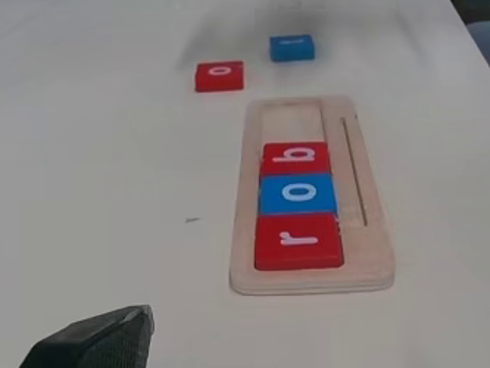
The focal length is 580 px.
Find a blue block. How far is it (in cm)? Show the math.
Location: (283, 193)
Edge pixels: (261, 194), (334, 194)
Apparent span = 334 - 261 = 73 px
Real span ~ 3.2 cm
Depth = focal length * real span / apparent span = 580 * 3.2 / 73 = 25.4 cm
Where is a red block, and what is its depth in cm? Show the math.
Location: (293, 242)
Edge pixels: (257, 244), (341, 240)
Apparent span = sqrt((341 - 257)**2 + (244 - 240)**2) = 84 px
Real span ~ 3.3 cm
Depth = focal length * real span / apparent span = 580 * 3.3 / 84 = 22.8 cm
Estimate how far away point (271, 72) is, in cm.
39.3
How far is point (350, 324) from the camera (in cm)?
20.0
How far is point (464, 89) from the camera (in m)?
0.360
